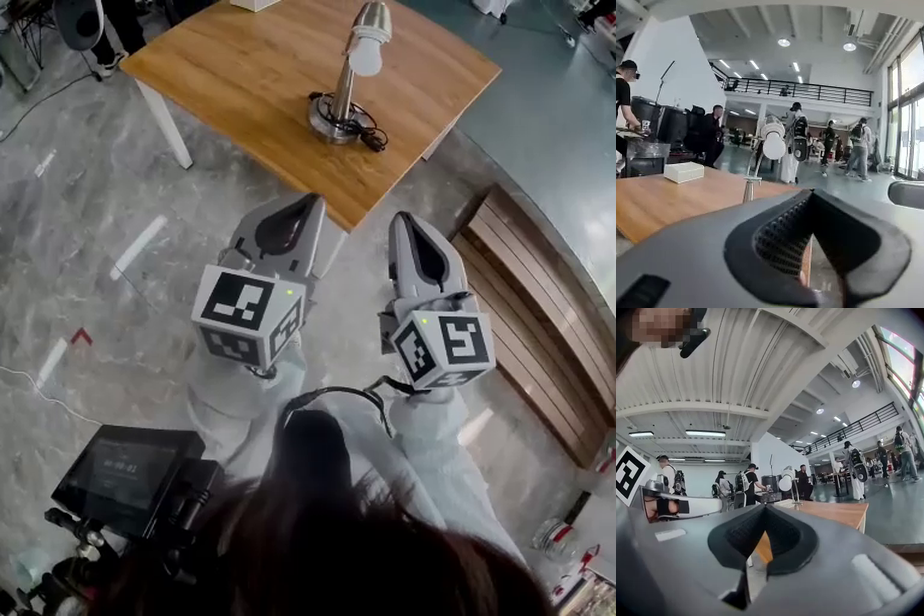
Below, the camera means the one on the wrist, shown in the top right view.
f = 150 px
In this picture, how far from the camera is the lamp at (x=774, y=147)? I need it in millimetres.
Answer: approximately 365 millimetres
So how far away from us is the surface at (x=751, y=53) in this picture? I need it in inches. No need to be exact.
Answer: approximately 265 inches
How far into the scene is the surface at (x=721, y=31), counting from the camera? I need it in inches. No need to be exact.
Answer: approximately 251 inches
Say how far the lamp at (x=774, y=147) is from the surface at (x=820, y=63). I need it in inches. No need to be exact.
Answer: approximately 289 inches
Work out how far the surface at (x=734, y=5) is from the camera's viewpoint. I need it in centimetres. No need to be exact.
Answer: approximately 141 centimetres
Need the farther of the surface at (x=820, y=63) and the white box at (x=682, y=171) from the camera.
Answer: the surface at (x=820, y=63)
